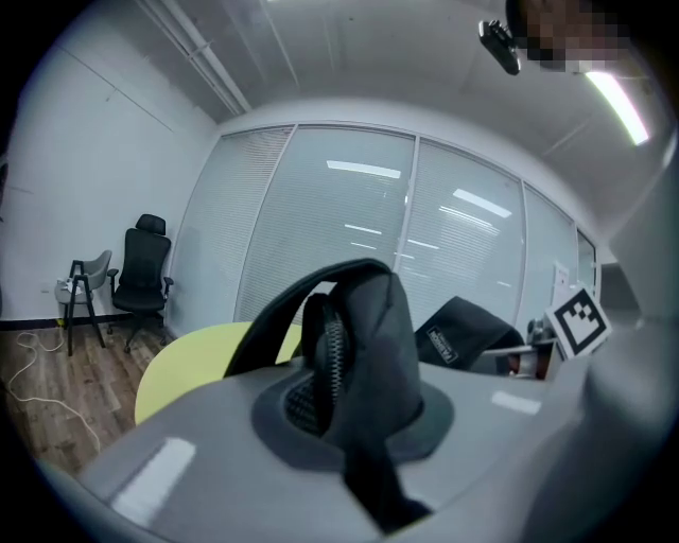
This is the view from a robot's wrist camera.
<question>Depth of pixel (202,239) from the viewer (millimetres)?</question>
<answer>Approximately 1229 mm</answer>
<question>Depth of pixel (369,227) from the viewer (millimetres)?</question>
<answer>Approximately 1057 mm</answer>
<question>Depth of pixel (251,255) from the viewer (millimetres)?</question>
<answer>Approximately 1138 mm</answer>
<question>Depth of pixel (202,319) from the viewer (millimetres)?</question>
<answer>Approximately 1174 mm</answer>
